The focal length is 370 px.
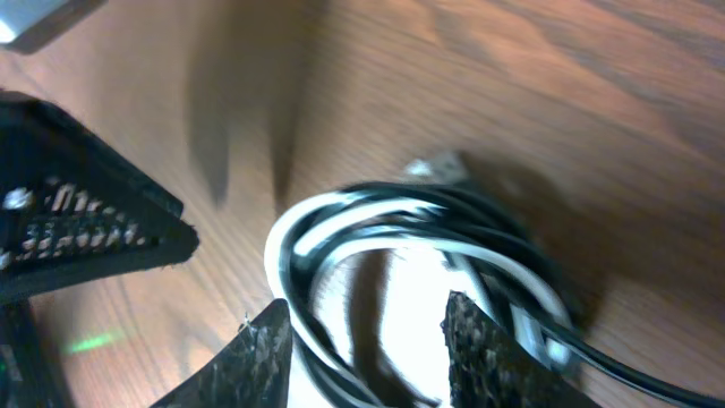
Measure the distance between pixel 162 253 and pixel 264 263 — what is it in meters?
0.055

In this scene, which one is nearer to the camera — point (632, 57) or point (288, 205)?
point (632, 57)

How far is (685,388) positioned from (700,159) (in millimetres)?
68

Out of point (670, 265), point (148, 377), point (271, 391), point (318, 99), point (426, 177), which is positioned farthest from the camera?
point (148, 377)

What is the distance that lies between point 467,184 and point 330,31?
10.4 centimetres

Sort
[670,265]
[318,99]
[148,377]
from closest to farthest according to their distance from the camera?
1. [670,265]
2. [318,99]
3. [148,377]

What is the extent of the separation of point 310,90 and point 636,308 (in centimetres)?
16.0

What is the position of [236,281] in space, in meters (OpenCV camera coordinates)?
(-0.070, 0.045, 0.210)

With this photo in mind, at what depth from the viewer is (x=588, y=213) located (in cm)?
12.2

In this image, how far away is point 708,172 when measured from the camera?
107mm

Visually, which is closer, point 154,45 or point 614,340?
point 614,340

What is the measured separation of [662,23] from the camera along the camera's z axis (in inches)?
4.47

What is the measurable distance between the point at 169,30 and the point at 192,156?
9.7 centimetres

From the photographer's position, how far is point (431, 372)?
0.486 ft

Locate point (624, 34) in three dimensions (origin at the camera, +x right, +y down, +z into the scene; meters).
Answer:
(0.086, -0.055, 0.118)

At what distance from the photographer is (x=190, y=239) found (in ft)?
0.533

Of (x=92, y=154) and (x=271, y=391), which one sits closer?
(x=271, y=391)

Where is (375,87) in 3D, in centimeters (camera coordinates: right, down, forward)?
(0.7, -5.2, 16.7)

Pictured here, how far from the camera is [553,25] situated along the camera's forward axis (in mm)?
129

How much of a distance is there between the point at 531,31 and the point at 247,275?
0.178 metres

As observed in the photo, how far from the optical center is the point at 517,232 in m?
0.124

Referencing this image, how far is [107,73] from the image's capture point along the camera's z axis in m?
0.302

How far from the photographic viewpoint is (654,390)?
0.362 ft
